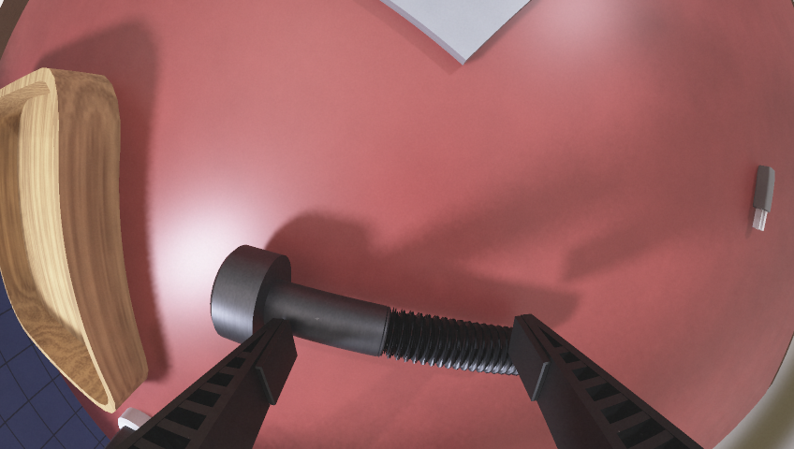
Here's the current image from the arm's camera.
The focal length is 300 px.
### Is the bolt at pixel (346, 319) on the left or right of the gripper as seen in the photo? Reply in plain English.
From the hand's current position, the bolt at pixel (346, 319) is to the left.

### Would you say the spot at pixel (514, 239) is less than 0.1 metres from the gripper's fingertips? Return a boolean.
True

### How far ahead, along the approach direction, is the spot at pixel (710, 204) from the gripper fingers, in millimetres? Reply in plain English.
The gripper's remaining advance to be level with the spot at pixel (710, 204) is 28 millimetres.

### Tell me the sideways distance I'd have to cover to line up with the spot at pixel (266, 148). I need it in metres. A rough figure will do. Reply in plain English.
The TCP must translate sideways to align with the spot at pixel (266, 148), by 0.05 metres to the left.

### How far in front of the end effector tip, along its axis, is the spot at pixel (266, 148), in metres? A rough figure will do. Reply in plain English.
The spot at pixel (266, 148) lies ahead of the gripper tips, along the gripper axis, by 0.03 metres.

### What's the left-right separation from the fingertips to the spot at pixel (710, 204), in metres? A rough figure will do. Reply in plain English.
Centering the tool tip on the spot at pixel (710, 204) calls for a sideways translation of 0.18 metres to the right.

